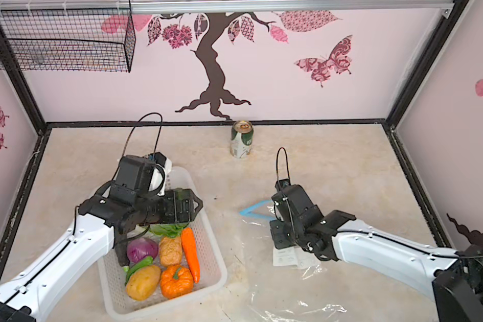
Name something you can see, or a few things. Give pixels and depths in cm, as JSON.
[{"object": "green beverage can", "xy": [241, 138], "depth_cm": 106.7}]
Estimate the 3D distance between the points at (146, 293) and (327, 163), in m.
0.651
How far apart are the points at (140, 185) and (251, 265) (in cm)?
41.5
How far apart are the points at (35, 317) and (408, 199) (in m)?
0.996
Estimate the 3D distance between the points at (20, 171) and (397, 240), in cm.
107.1
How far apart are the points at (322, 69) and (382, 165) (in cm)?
34.8
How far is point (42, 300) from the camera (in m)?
0.451
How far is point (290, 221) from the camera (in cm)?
70.2
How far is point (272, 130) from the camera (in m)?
1.228
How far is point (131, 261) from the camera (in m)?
0.899
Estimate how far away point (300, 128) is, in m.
1.235
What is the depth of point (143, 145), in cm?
119.4
